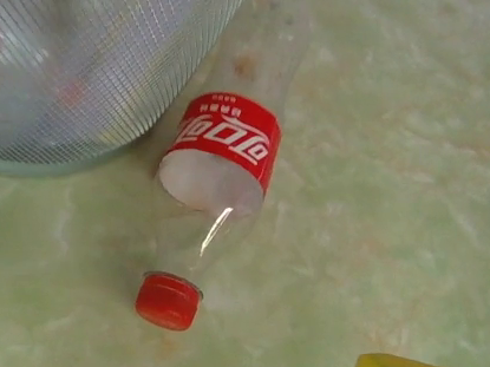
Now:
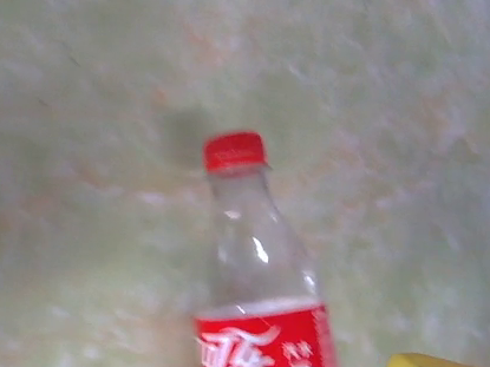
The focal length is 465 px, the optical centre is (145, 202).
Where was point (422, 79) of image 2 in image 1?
out of view
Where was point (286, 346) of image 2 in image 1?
out of view
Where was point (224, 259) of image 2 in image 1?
out of view
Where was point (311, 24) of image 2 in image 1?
[465, 285]
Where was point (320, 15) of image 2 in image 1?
[470, 272]
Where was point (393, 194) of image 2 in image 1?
out of view
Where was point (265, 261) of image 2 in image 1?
out of view
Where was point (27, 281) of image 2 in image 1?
out of view
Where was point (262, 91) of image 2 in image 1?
out of view
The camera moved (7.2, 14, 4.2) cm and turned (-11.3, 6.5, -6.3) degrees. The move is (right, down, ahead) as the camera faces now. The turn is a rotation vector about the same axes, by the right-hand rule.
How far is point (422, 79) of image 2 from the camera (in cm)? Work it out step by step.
Same point in image 1: out of view, so can't triangulate
Depth by eye ≈ 36.8 cm
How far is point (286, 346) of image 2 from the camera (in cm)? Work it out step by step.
Same point in image 1: out of view, so can't triangulate
Depth by eye ≈ 18.5 cm
